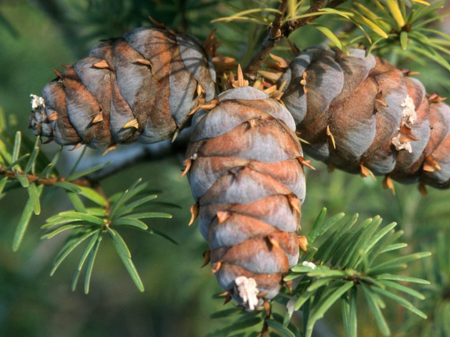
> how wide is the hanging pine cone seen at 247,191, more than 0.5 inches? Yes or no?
yes
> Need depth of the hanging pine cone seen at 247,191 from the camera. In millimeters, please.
158 millimeters
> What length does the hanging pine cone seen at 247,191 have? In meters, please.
0.050 meters
